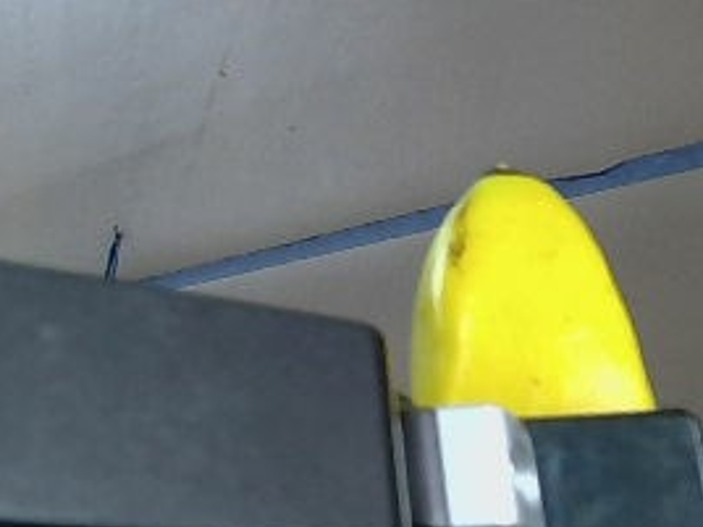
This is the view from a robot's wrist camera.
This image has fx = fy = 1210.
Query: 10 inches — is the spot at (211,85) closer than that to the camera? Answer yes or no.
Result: no
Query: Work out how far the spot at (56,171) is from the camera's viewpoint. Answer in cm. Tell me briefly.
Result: The spot at (56,171) has a depth from the camera of 73.3 centimeters.
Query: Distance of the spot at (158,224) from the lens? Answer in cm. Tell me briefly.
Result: The depth of the spot at (158,224) is 65.1 centimeters.
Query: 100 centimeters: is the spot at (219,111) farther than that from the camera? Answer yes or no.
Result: no
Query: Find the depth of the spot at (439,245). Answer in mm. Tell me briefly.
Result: The depth of the spot at (439,245) is 171 millimeters.
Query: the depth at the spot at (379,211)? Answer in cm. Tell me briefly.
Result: Looking through the camera, the spot at (379,211) is about 54.2 centimeters away.
